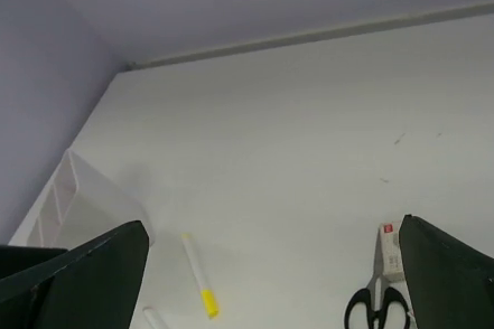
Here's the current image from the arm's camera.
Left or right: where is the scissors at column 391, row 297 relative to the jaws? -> right
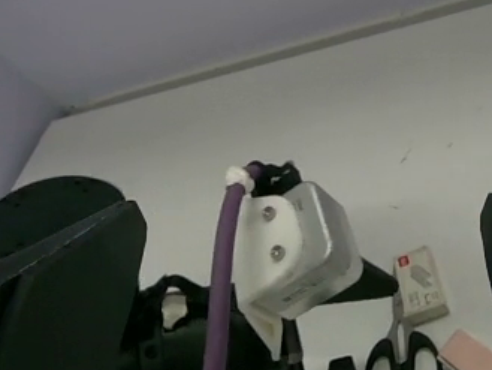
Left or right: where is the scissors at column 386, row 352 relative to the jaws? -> right
